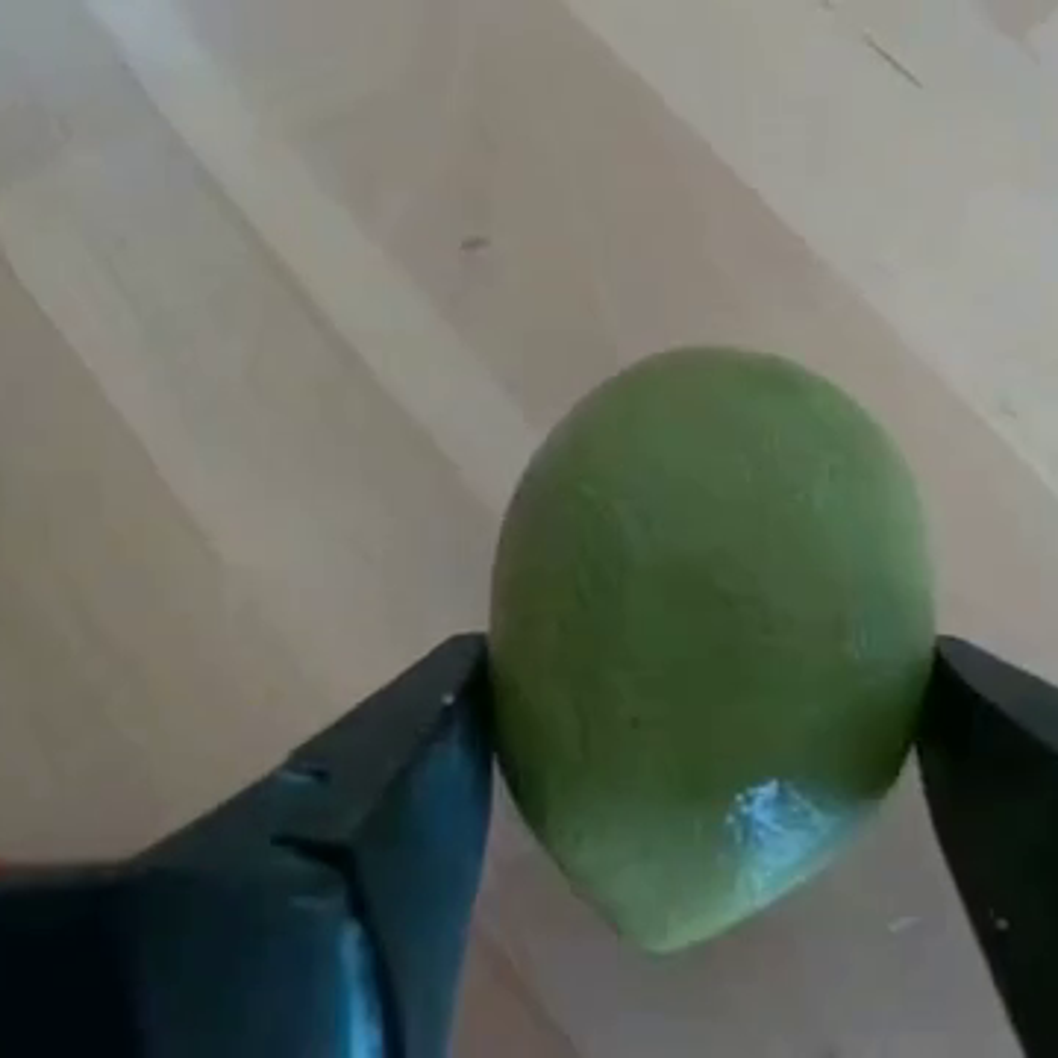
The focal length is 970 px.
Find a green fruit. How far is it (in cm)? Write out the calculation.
Location: (712, 568)
Edge pixels: (712, 351), (712, 933)
Size in the image = 933 - 351 = 582 px
True size ≈ 5.7 cm
Depth = focal length * true size / size in the image = 970 * 5.7 / 582 = 9.5 cm
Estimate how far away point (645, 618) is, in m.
0.09
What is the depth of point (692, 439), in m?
0.09
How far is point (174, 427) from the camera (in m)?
0.14
